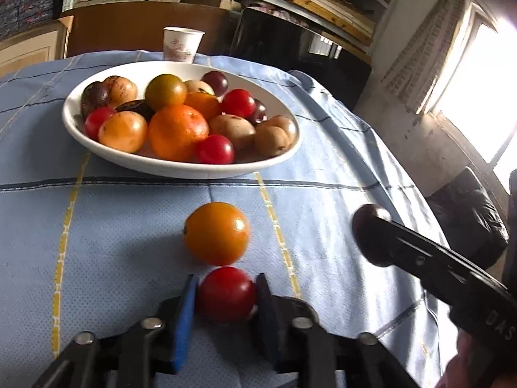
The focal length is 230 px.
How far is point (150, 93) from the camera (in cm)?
15.6
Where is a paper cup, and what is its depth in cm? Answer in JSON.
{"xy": [182, 44], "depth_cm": 29.1}
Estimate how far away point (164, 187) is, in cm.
17.0
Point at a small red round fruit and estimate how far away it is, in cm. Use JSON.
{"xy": [225, 300], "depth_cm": 10.6}
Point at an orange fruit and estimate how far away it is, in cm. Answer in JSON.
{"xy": [217, 233], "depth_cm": 11.8}
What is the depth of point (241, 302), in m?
0.107
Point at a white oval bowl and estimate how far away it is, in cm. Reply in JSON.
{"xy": [170, 168], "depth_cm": 13.8}
